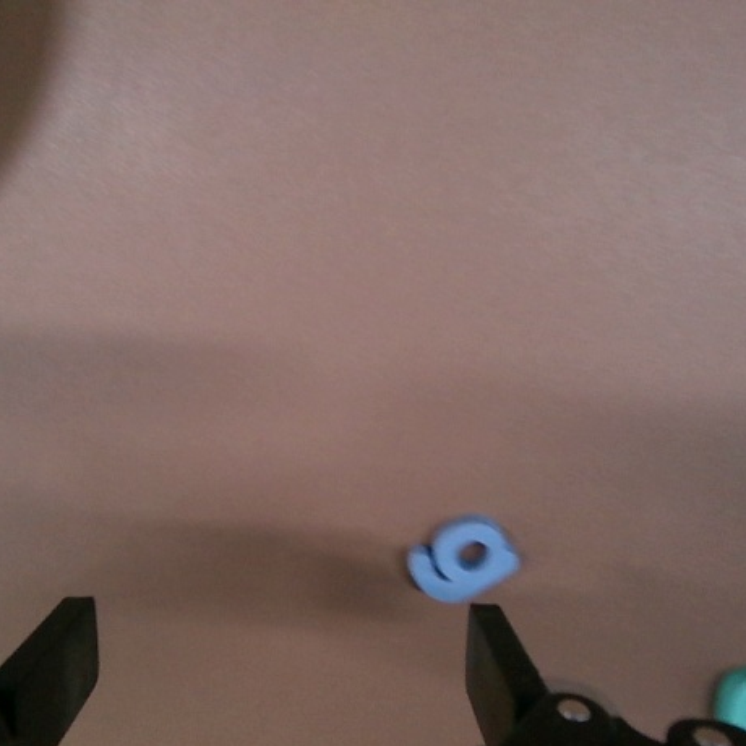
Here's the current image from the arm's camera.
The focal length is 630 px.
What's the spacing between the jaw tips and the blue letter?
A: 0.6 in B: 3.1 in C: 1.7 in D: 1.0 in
B
